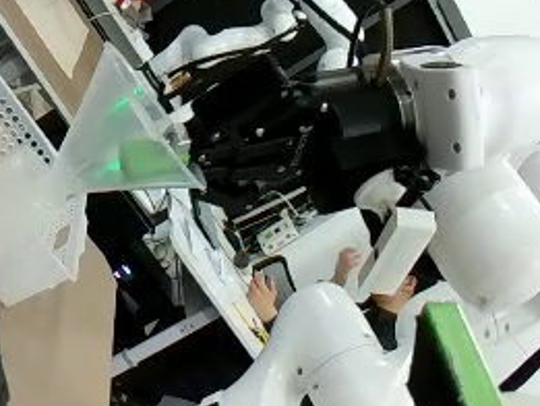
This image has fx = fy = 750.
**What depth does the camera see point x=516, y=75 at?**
Maybe 0.515 m.

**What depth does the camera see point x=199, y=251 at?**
Maybe 2.184 m.

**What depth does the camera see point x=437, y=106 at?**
Maybe 0.452 m.

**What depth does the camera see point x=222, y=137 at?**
Maybe 0.449 m.

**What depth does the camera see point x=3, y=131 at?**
Maybe 0.789 m.

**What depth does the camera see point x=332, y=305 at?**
Maybe 0.968 m.

